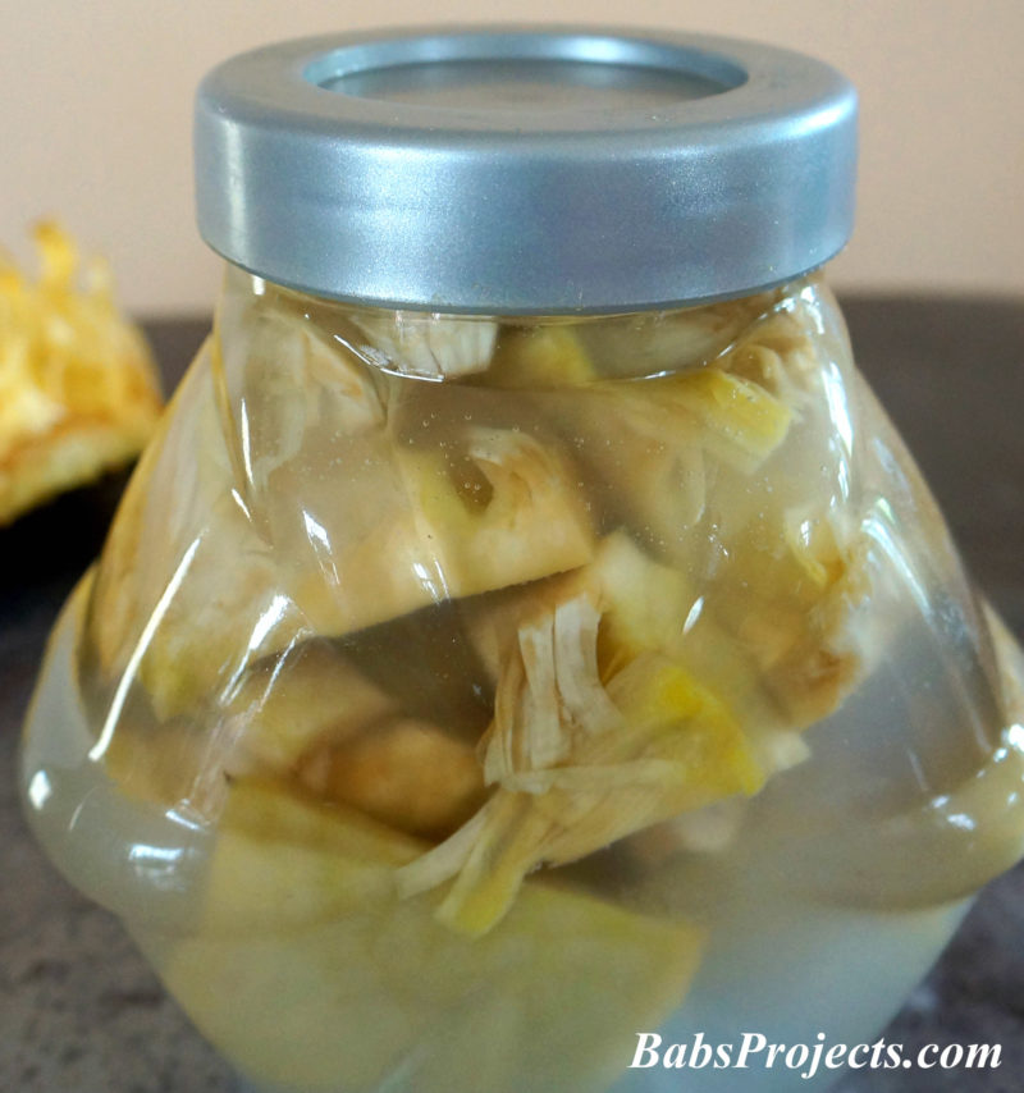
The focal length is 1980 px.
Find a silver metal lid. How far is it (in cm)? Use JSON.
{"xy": [528, 165], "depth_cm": 27.1}
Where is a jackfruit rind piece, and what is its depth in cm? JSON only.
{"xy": [188, 568], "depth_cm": 30.7}
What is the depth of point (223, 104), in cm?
29.3
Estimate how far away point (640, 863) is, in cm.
29.1
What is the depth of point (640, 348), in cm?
29.1
